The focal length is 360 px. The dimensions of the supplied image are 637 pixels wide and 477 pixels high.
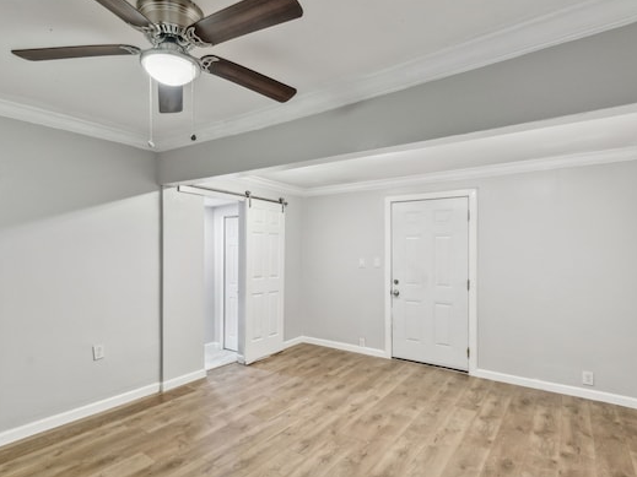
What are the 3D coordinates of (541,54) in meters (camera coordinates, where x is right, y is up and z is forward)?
(1.00, 0.83, 1.75)

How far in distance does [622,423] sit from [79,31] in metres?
4.62

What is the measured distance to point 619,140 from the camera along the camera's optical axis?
3.26 m

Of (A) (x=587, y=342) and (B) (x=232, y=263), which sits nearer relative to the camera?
(A) (x=587, y=342)

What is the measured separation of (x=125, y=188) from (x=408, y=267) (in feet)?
11.0

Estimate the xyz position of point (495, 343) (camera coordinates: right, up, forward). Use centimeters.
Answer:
(190, -115, 410)

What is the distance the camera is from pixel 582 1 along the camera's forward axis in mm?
1556

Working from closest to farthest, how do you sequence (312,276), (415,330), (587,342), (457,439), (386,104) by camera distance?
(386,104)
(457,439)
(587,342)
(415,330)
(312,276)

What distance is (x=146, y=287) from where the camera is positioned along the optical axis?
334 centimetres

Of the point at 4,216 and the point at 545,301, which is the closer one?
the point at 4,216

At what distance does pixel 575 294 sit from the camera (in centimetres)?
374

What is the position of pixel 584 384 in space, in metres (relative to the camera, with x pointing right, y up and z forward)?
(2.52, -1.40, 3.66)

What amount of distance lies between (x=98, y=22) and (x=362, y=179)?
11.5 feet

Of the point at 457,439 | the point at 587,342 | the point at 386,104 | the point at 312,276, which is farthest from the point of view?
the point at 312,276

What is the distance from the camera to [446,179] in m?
4.40

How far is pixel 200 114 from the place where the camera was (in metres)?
2.68

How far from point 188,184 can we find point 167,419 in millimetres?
2105

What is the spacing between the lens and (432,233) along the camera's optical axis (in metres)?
4.51

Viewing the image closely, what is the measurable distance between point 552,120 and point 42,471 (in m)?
3.48

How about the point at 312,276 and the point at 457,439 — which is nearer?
the point at 457,439

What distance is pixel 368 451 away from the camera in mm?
2559

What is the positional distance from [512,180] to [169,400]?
4115mm

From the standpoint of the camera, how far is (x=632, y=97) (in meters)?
1.58
